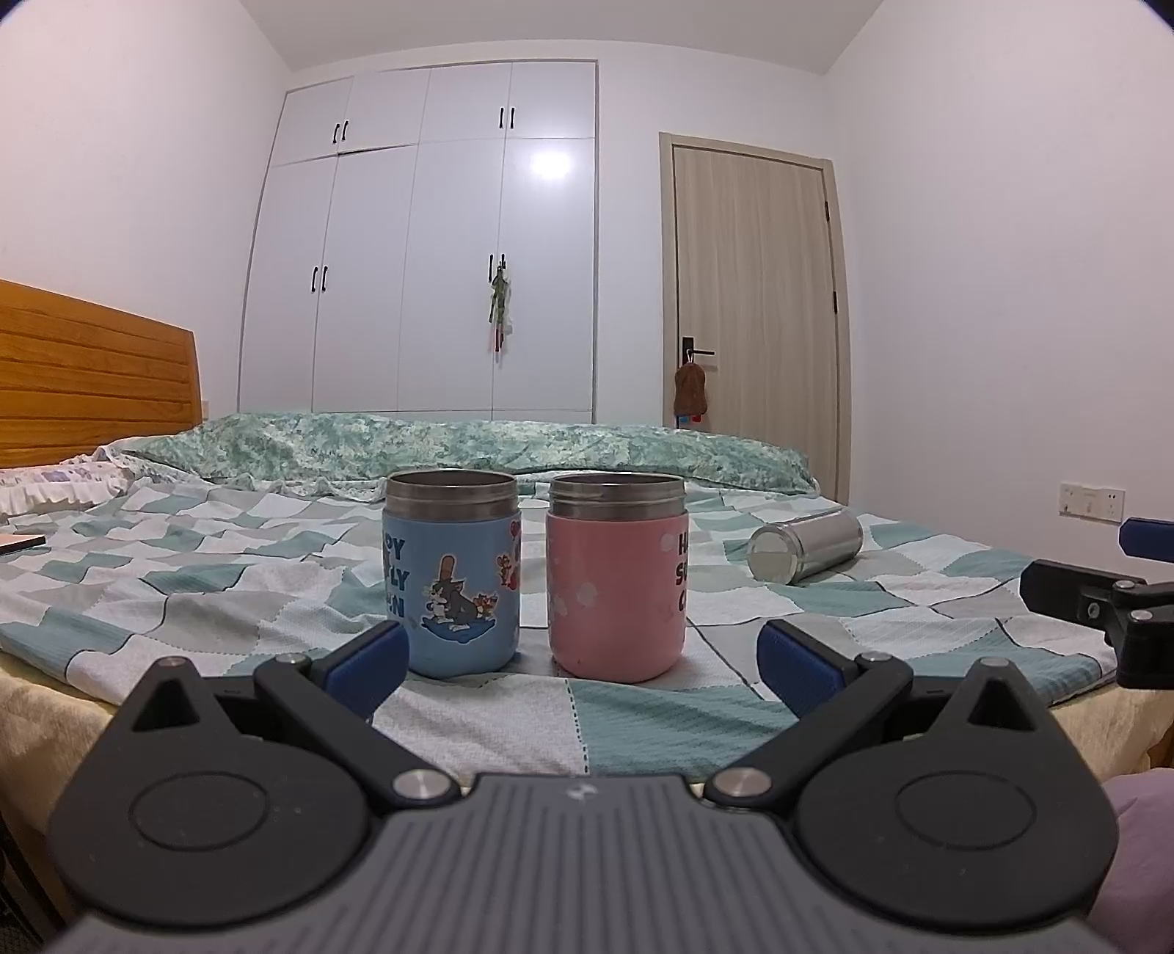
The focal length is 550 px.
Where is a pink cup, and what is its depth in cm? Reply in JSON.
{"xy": [617, 576], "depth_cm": 28.5}
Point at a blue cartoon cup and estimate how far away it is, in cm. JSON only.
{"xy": [453, 572], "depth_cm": 27.8}
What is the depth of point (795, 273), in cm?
235.0
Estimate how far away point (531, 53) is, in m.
2.187
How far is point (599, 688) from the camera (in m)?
0.264
